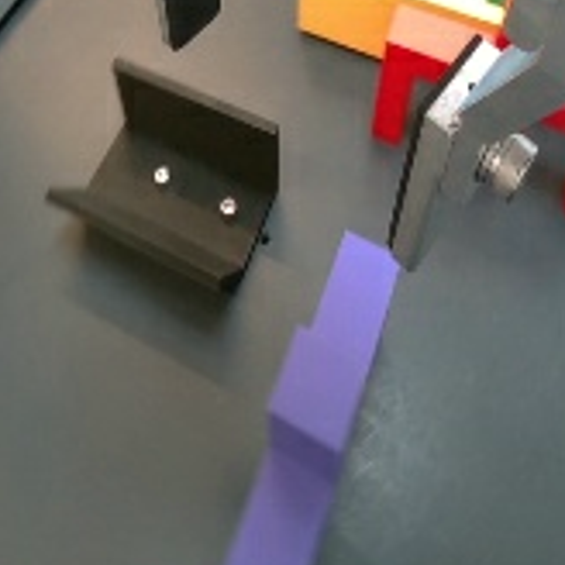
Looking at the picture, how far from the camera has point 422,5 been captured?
37.4cm

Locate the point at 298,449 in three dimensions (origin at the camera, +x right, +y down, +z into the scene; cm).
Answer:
(0.6, 5.0, 22.1)

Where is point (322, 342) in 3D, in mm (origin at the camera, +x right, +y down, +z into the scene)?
(16, 18, 218)

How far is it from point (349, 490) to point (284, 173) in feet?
0.546

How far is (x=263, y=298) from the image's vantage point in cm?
34.1

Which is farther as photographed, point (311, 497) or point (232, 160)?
point (232, 160)

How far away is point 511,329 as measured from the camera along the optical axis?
334mm

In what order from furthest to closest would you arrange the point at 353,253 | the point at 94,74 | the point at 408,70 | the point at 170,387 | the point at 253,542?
the point at 94,74 > the point at 408,70 > the point at 170,387 > the point at 353,253 > the point at 253,542

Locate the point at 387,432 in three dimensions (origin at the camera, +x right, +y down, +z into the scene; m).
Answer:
(0.059, 0.063, 0.310)

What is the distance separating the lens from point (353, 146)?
1.273 ft

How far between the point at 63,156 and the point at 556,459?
349mm

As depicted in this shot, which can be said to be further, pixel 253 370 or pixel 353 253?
pixel 253 370

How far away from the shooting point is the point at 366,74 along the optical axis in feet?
1.361

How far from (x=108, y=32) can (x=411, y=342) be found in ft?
1.006

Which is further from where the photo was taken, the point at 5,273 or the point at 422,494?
the point at 5,273

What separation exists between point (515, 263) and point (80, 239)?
28.6cm

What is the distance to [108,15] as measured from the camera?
1.447 ft

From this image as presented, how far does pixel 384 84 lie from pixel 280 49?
10.5cm

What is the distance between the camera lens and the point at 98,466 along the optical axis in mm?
300

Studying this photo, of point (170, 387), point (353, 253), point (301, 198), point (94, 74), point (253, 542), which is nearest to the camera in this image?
point (253, 542)

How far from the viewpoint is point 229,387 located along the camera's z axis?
12.52 inches

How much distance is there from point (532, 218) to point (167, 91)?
25.2cm

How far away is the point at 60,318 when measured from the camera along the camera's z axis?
1.094 ft
